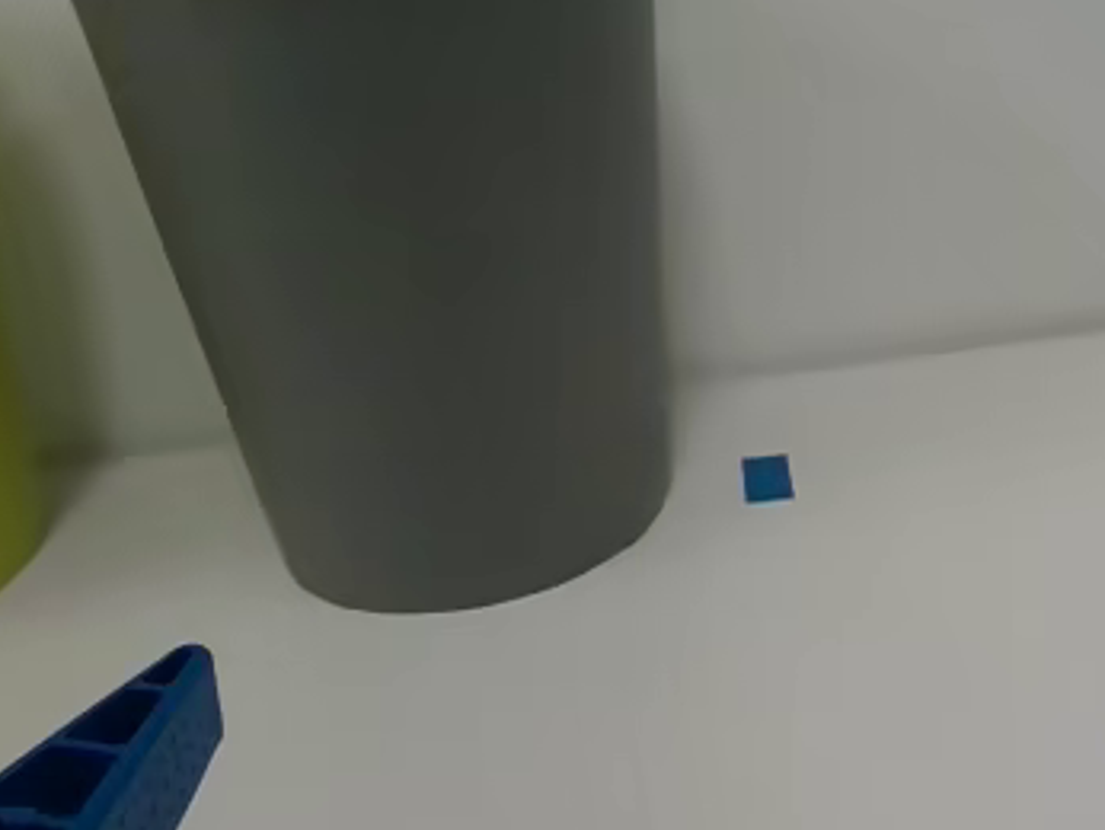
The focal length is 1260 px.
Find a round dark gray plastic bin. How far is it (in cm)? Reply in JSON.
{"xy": [416, 244], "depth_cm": 37.8}
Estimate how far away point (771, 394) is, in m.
0.576
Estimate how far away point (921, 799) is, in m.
0.326
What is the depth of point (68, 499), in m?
0.553
